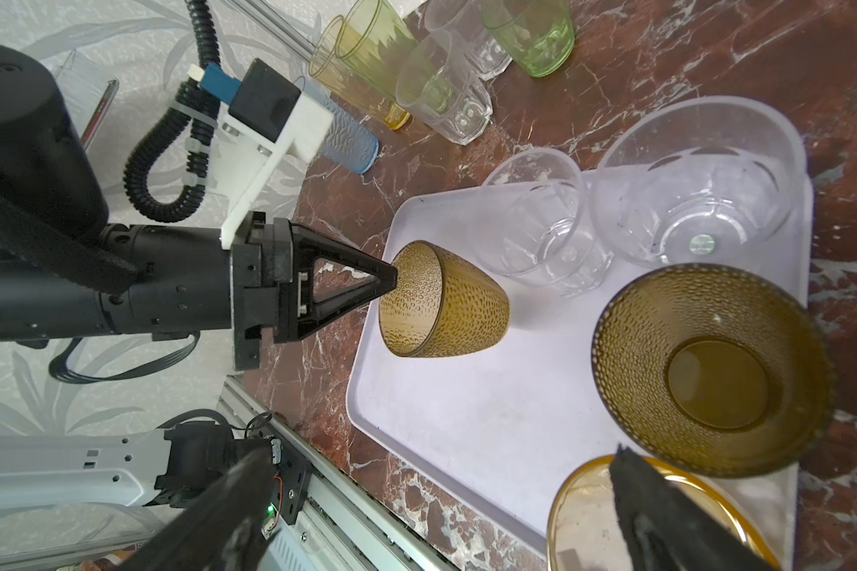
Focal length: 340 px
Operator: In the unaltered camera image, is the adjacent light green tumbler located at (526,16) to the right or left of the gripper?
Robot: right
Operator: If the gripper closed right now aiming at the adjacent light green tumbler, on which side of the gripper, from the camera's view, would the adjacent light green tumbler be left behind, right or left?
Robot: right
